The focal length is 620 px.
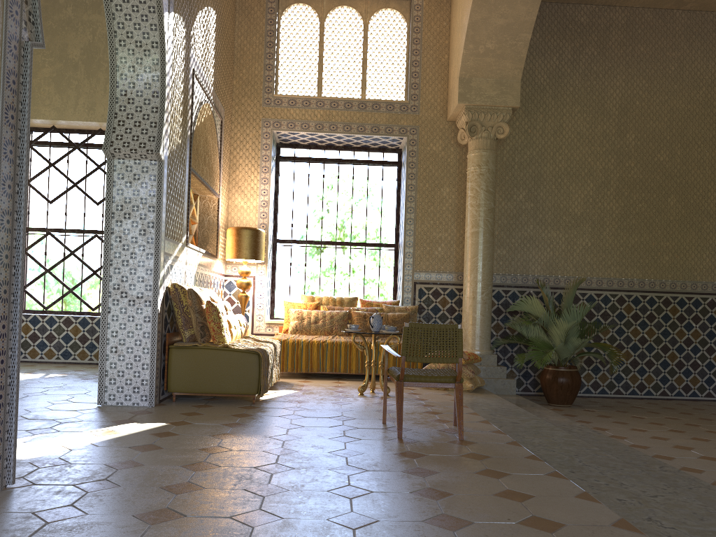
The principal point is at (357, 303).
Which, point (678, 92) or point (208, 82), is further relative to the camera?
point (678, 92)

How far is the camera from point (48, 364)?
12.4 m

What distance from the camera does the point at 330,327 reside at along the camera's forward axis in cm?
1206

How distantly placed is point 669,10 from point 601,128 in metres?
2.95

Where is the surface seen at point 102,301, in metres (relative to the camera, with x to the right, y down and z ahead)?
(-3.19, -0.02, 7.73)

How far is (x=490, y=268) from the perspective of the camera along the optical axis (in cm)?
1216

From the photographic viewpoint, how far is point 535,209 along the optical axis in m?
13.1

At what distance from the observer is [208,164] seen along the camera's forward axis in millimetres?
10588

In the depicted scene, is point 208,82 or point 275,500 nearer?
point 275,500

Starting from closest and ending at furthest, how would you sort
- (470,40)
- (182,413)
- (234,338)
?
(182,413) < (234,338) < (470,40)

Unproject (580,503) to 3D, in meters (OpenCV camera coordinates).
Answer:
(1.58, 1.42, 4.40)

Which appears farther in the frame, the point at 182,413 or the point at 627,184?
the point at 627,184

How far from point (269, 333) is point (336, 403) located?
4.54m

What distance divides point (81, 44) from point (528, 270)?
10363 mm

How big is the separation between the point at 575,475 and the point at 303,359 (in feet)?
22.8

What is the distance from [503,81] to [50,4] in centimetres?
932

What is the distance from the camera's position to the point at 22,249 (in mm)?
4317

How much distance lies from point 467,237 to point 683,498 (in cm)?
813

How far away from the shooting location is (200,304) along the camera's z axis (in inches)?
331

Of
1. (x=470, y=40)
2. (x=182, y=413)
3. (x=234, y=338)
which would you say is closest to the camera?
(x=182, y=413)

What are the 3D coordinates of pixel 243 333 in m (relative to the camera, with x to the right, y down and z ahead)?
(-1.85, 0.49, 10.01)

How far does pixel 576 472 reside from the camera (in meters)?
5.28

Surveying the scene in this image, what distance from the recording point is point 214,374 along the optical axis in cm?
816
